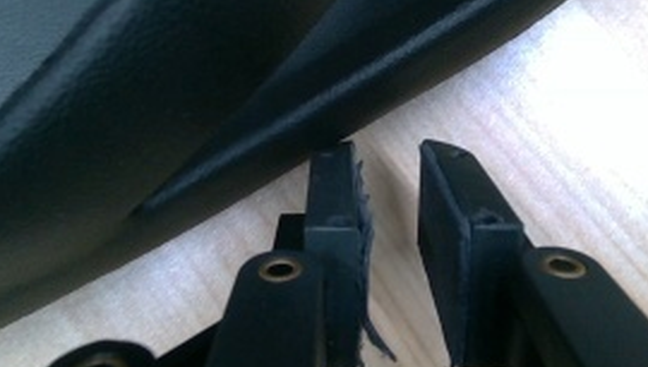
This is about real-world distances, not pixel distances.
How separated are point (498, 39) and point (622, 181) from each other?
0.149 feet

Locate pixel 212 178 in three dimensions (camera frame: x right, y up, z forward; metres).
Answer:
(-0.018, 0.001, 0.084)

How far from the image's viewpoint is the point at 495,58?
0.380 feet

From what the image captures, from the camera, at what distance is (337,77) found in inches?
3.33

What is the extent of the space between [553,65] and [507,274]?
66 mm

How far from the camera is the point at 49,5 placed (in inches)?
3.76

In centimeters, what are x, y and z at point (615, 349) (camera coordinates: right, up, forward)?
(3.0, -1.7, 5.3)

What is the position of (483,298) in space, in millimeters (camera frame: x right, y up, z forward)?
(22, -16, 72)

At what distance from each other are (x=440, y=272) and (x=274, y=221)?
0.149 ft

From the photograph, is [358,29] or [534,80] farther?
[534,80]

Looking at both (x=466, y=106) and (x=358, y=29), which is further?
(x=466, y=106)

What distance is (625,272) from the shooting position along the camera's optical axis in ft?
0.39

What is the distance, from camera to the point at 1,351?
0.12 meters

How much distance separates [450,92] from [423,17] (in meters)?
0.02

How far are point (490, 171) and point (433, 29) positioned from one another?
36 millimetres

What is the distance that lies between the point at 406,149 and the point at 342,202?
4.6cm

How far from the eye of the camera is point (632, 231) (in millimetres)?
118

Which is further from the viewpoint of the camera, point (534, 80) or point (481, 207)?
point (534, 80)

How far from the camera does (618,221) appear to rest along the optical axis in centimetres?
11.8

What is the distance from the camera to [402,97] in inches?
3.55

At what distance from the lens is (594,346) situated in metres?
0.05
